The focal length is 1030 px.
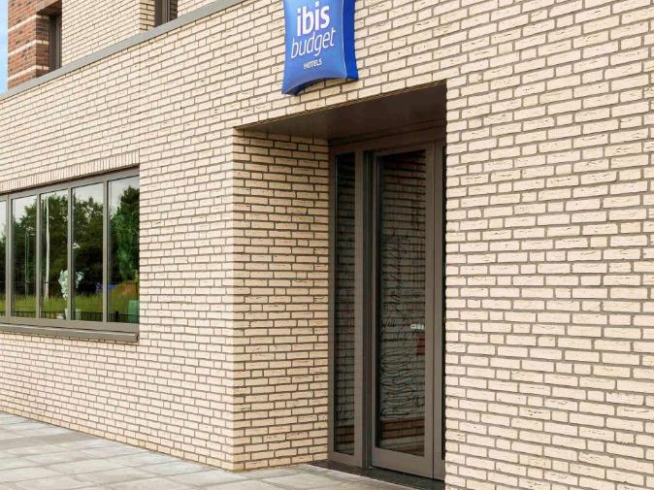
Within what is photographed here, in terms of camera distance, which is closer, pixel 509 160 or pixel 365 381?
pixel 509 160

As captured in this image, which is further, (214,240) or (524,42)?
(214,240)

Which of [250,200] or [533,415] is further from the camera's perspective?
[250,200]

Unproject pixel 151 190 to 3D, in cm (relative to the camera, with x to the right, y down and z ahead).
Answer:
(-176, -55, 1027)

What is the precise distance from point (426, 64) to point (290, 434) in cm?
385

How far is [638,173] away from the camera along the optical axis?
5600mm

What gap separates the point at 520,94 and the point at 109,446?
6.00 meters

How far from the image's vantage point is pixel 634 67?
5651mm

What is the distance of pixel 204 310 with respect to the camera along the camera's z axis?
9.40 metres

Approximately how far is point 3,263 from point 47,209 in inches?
63.3

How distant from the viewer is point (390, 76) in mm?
7270

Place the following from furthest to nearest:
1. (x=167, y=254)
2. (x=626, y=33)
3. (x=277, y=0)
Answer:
(x=167, y=254) > (x=277, y=0) > (x=626, y=33)

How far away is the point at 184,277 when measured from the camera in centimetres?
971

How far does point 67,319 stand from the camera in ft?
39.5

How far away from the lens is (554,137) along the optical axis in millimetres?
6097

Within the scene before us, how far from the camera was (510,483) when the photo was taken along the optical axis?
6.30 meters

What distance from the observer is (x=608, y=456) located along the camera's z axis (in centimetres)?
571

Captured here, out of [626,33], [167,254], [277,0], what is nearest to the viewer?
[626,33]

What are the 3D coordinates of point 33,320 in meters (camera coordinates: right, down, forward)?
(-3.67, 0.95, 12.78)

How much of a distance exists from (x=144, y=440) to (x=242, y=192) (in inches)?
112

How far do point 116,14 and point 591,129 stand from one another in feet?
30.0

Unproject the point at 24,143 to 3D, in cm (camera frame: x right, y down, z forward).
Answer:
(-384, -129, 1292)

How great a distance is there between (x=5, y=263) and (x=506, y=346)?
911 centimetres
